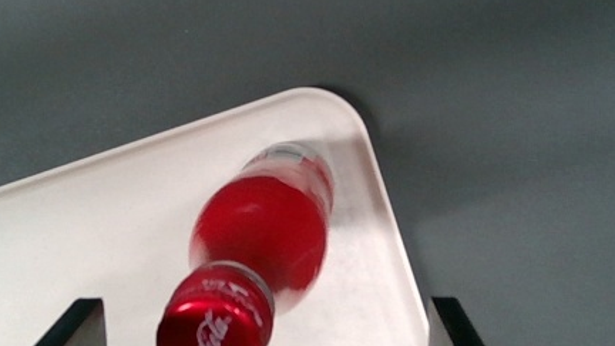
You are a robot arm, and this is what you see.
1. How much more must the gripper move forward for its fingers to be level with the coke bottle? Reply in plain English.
The along-axis distance from the fingertips to the coke bottle works out to 3.1 cm.
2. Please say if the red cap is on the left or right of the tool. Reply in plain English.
Relative to my fingers, the red cap is on my left.
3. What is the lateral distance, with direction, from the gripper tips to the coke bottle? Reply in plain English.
For the fingers to line up with the coke bottle, the hand should shift 0.3 cm left.
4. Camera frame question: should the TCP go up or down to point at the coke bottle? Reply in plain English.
To aim directly at the coke bottle, the end effector must shift, in its own camera frame, up.
